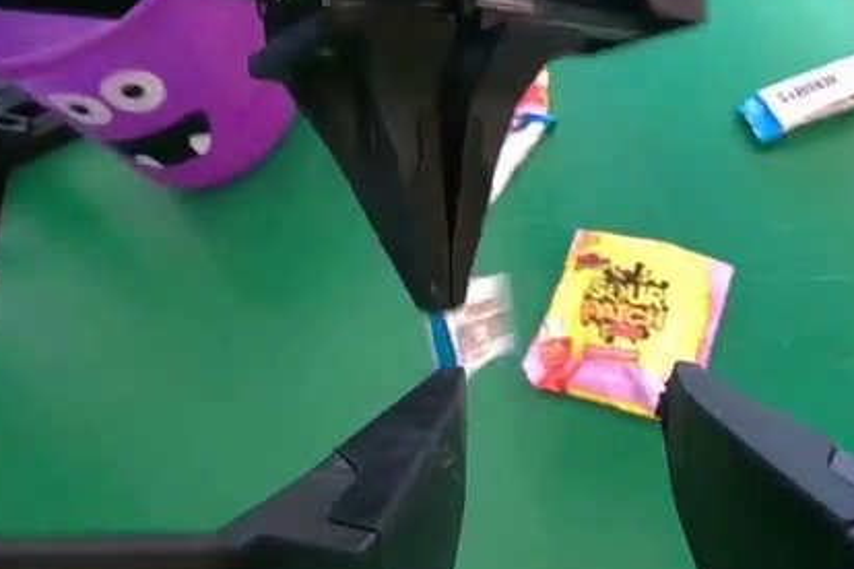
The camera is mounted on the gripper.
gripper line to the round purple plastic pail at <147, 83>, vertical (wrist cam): Up: 3 cm.
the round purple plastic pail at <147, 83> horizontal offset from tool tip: Left: 19 cm.
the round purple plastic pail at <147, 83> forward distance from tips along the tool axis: 25 cm.
